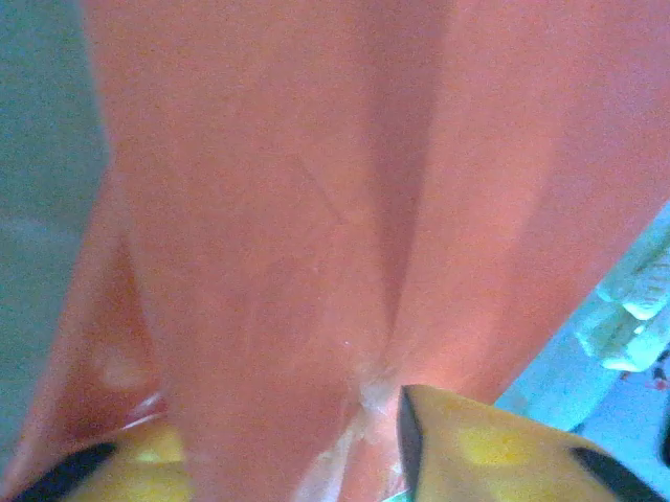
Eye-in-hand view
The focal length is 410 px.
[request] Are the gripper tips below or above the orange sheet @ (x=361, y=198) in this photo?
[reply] below
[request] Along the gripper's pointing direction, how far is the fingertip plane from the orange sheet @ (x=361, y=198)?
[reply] 16 mm
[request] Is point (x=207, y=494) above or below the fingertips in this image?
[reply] below
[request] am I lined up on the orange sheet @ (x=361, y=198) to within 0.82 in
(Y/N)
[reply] N
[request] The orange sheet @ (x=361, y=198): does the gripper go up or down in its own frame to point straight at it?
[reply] up
